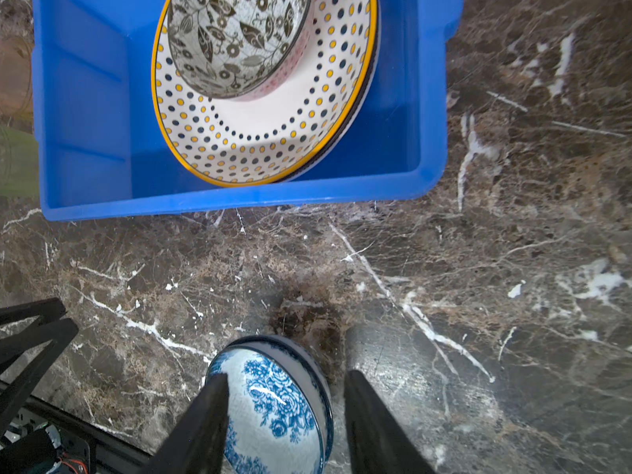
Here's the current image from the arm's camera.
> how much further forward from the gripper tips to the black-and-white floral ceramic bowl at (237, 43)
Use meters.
It's 0.22 m.
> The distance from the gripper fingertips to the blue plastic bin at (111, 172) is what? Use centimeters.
34 cm from the fingertips.
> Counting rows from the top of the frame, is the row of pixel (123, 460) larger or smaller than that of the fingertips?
The row number is larger for pixel (123, 460).
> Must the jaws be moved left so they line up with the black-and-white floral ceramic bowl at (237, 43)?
yes
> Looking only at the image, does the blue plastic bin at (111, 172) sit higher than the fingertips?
Yes.
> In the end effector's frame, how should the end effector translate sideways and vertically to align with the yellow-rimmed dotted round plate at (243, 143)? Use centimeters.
To line the gripper up with the yellow-rimmed dotted round plate at (243, 143) in its own frame, it should move 4 cm to the left and 5 cm up.
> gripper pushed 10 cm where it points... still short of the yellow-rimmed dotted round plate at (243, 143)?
yes
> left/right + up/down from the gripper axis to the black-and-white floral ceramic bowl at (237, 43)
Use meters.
Move the gripper 0.04 m to the left and 0.12 m up.
